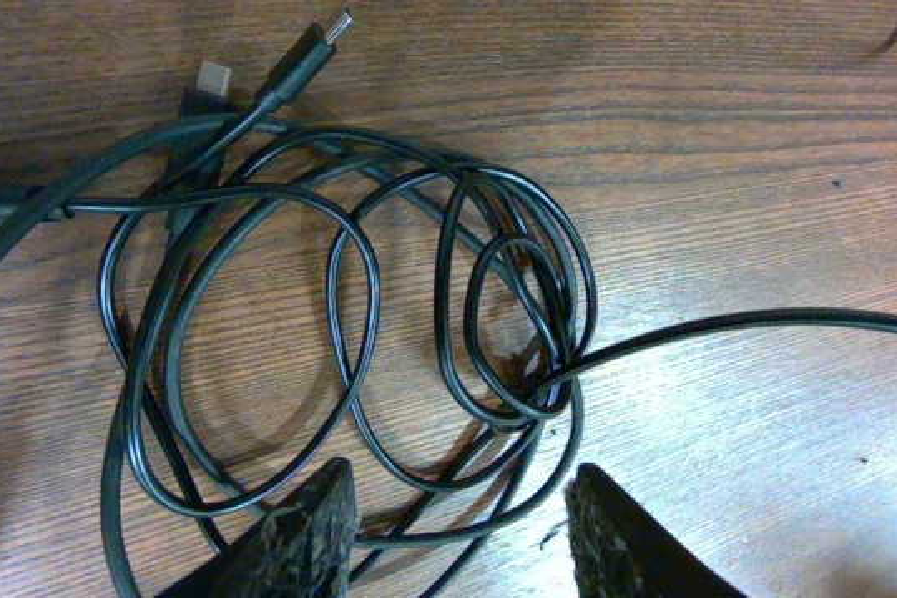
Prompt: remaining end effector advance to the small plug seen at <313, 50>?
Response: Roughly 2.8 inches.

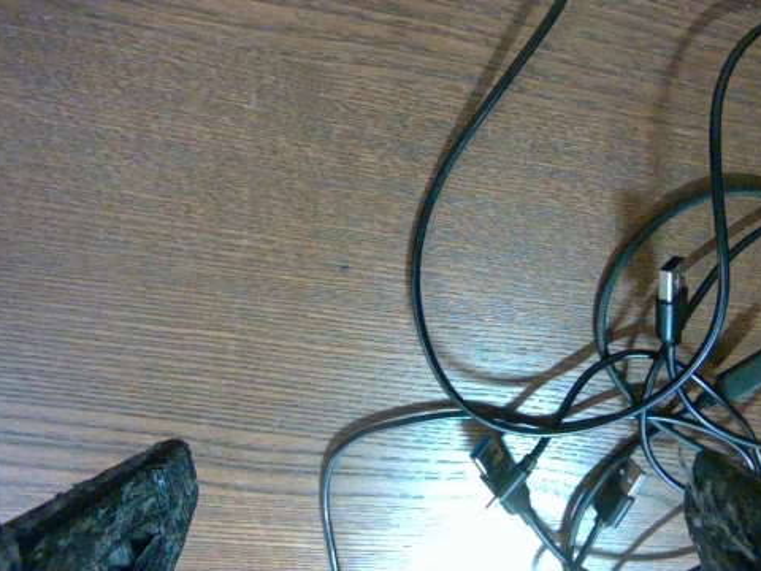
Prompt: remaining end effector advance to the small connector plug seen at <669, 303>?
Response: Roughly 4.0 inches.

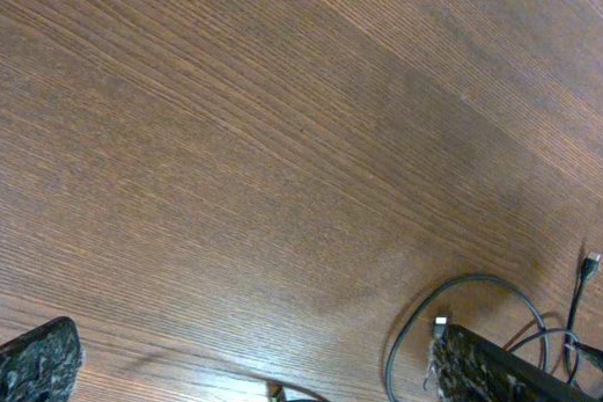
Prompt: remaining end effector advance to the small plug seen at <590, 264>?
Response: Roughly 8.8 inches.

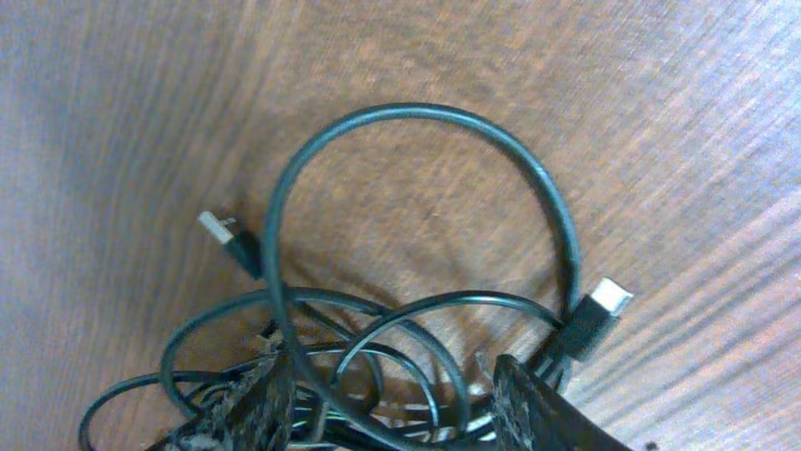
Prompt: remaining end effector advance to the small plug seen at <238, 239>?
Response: Roughly 2.2 inches.

